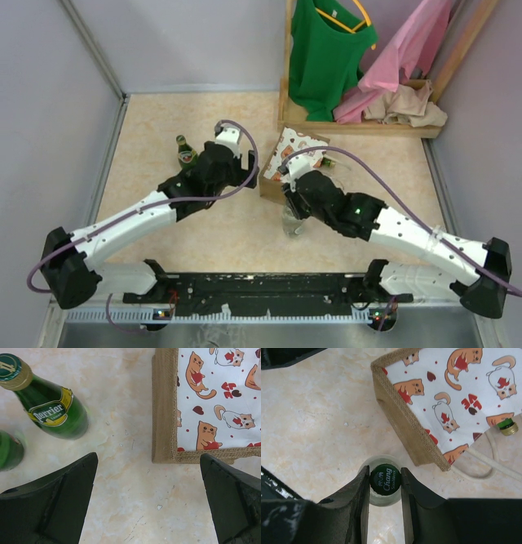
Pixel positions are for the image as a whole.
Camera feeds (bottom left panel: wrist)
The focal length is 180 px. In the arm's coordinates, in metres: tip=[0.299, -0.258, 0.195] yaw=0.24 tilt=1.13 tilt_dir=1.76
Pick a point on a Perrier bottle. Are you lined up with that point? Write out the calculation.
Perrier bottle: pixel (55, 407)
Going straight down, the gripper lands at: (138, 470)
Error right in the picture ~ -0.102 m
Error up in the picture ~ 0.060 m
Picture right, in the arm's axes = (cos(yaw), sin(yaw)) = (cos(0.24), sin(0.24)) = (0.971, 0.238)
Picture up, in the arm's axes = (-sin(yaw), cos(yaw)) = (-0.238, 0.971)
Move = error right * picture right + error up * picture up = -0.102 * (0.971, 0.238) + 0.060 * (-0.238, 0.971) = (-0.113, 0.034) m
Target = tip + move = (0.299, -0.258) + (-0.113, 0.034) = (0.186, -0.224) m
Length of the move = sqrt((-0.113)**2 + 0.034**2) = 0.118 m
Lined up (within 0.02 m)? 0.118 >= 0.02, so no
